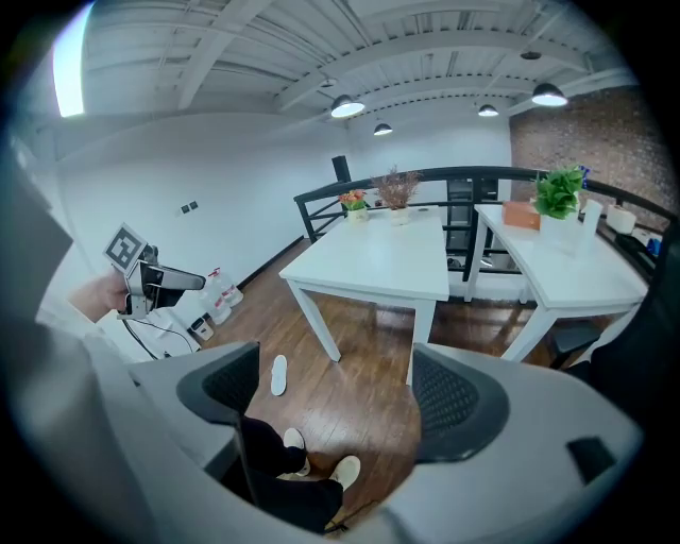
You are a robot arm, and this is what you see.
Pixel (401, 132) lies at roughly 410 centimetres from the camera.
In camera coordinates, pixel (250, 287) has a depth of 237 centimetres.
Depth comparison of pixel (444, 134) and pixel (217, 292): the farther is pixel (444, 134).
From the lens, pixel (404, 159) is about 454 centimetres away.
The distance between the lens and pixel (401, 181) is 66 centimetres.
The distance between the camera and pixel (264, 278) comes out to 251 centimetres.
